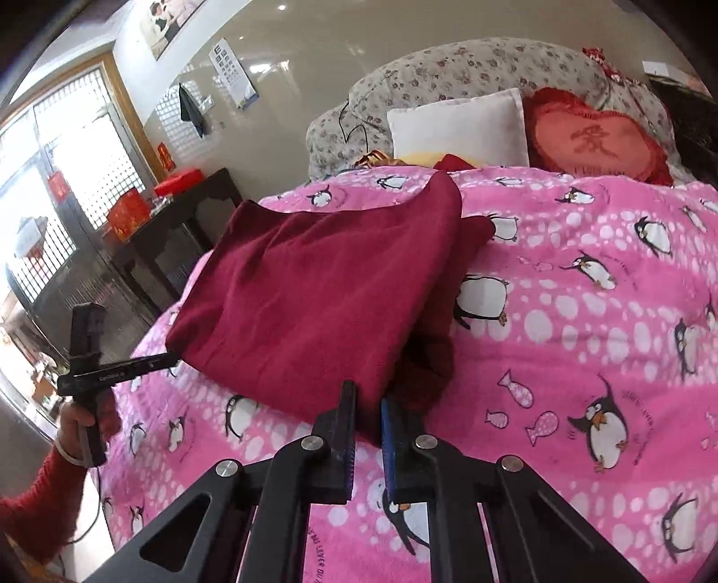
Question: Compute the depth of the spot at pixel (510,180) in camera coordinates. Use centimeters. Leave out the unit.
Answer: 32.1

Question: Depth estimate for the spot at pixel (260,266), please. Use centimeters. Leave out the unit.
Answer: 30.3

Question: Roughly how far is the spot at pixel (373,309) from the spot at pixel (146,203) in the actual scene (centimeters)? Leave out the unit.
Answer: 203.1

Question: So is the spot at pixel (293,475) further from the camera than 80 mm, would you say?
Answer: Nope.

